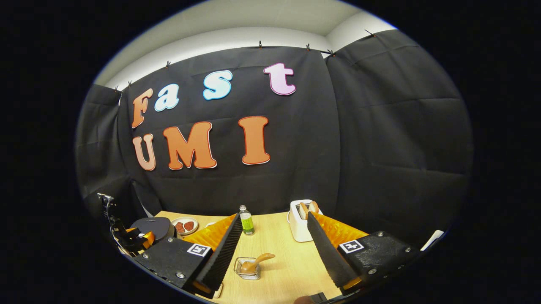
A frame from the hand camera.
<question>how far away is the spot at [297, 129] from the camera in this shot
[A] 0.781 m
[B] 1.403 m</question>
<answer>A</answer>
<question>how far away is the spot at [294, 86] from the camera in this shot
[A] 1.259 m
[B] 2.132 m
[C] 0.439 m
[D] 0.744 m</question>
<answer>D</answer>
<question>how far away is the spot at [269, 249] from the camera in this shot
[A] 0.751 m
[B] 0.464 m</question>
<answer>B</answer>
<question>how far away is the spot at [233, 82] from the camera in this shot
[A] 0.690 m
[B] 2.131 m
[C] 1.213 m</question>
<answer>A</answer>
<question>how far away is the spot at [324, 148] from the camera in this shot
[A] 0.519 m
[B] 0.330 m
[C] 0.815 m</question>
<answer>C</answer>
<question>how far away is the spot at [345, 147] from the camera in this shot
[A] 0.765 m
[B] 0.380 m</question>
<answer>A</answer>
